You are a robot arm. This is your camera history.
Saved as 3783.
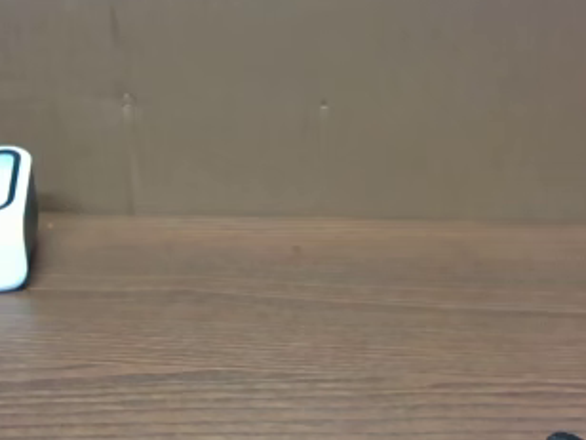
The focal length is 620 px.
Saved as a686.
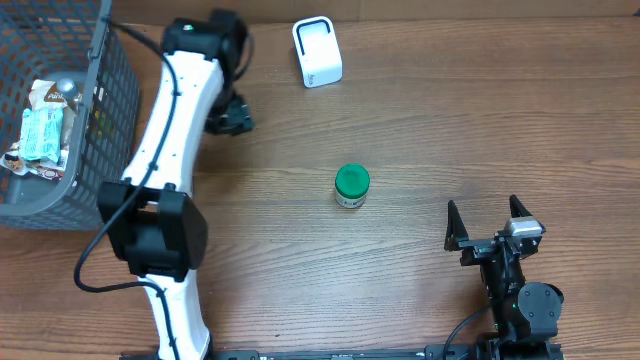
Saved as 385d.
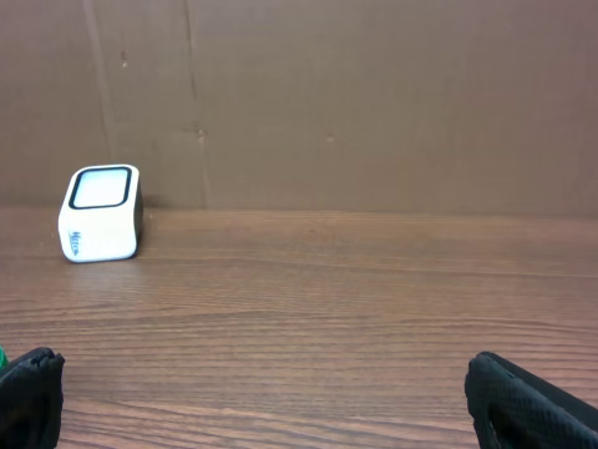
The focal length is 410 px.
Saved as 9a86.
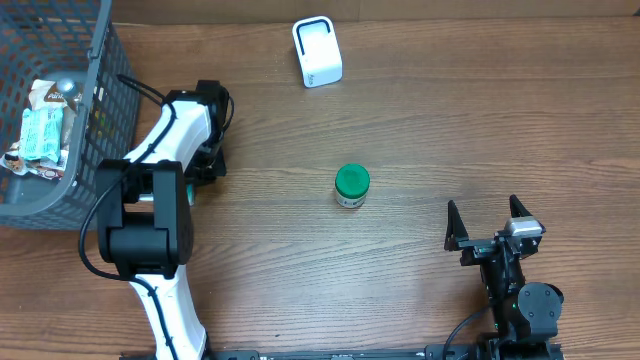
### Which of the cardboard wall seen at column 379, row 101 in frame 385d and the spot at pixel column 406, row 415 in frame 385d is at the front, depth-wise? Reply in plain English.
In the comparison between the cardboard wall seen at column 379, row 101 in frame 385d and the spot at pixel column 406, row 415 in frame 385d, the closer to the camera is the spot at pixel column 406, row 415 in frame 385d.

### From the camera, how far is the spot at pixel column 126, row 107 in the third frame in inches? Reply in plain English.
The camera's distance to the spot at pixel column 126, row 107 in the third frame comes out to 23.0 inches.

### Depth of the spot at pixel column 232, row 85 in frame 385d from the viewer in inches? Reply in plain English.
The spot at pixel column 232, row 85 in frame 385d appears at a camera distance of 22.2 inches.

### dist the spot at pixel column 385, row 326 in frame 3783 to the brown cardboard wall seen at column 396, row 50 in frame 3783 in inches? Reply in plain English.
distance from the spot at pixel column 385, row 326 in frame 3783 to the brown cardboard wall seen at column 396, row 50 in frame 3783 is roughly 10.2 inches

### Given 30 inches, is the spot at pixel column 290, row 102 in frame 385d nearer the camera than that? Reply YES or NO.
YES

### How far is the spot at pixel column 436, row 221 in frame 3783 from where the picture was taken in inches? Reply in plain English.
Seen from the camera, the spot at pixel column 436, row 221 in frame 3783 lies at a depth of 25.0 inches.

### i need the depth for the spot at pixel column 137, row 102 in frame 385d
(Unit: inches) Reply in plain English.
The spot at pixel column 137, row 102 in frame 385d is at a depth of 22.8 inches.

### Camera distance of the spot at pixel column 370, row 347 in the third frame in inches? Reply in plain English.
The spot at pixel column 370, row 347 in the third frame lies at roughly 14.3 inches from the camera.

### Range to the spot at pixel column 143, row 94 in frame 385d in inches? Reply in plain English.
The distance from the camera to the spot at pixel column 143, row 94 in frame 385d is 22.6 inches.

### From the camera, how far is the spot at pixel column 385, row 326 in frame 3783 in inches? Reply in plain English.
Looking through the camera, the spot at pixel column 385, row 326 in frame 3783 is about 18.0 inches away.

